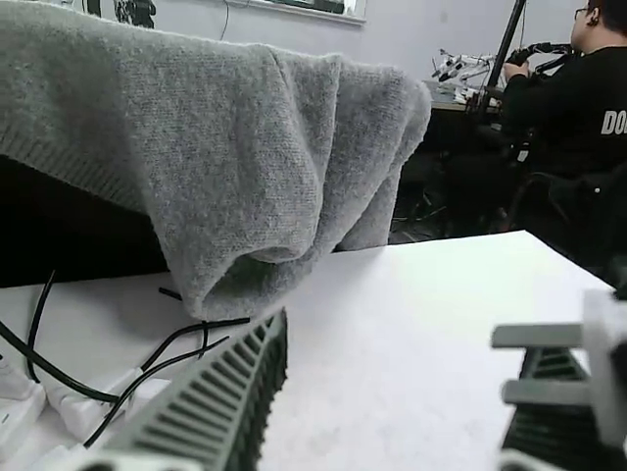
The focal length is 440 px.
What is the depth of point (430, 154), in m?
1.840
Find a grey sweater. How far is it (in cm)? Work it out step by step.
Location: (226, 147)
Edges: (175, 284), (218, 41)
Apparent span = √((218 - 175)² + (284 - 41)²) = 247 px
Real span ≈ 20.0 cm
Distance from the camera = focal length × real span / apparent span = 440 × 20.0 / 247 = 35.6 cm
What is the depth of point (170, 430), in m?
0.083
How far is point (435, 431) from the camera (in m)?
0.364
